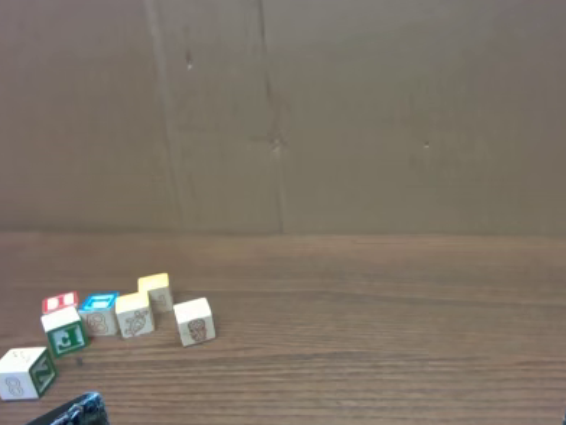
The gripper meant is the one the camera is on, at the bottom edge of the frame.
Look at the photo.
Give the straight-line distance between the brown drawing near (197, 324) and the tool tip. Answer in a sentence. Right now, the brown drawing near (197, 324) is 14.0 inches from the gripper tips.
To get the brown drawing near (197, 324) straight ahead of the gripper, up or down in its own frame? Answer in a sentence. To aim directly at the brown drawing near (197, 324), the end effector must shift, in its own frame, down.
